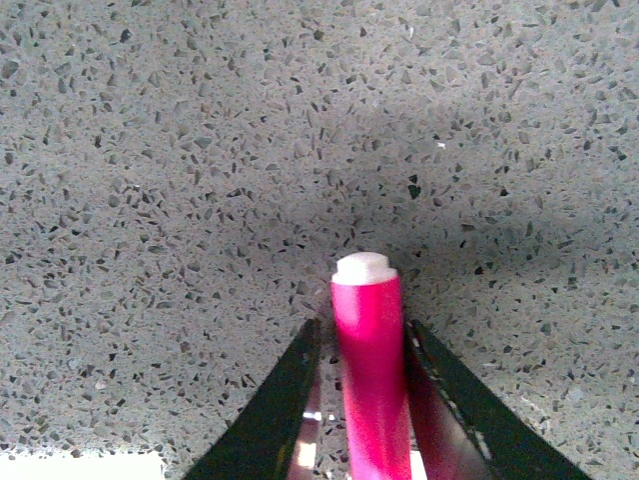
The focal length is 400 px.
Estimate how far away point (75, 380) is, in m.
0.105
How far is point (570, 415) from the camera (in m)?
0.101
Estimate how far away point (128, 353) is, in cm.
10.4
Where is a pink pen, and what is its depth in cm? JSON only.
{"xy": [364, 287], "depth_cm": 8.5}
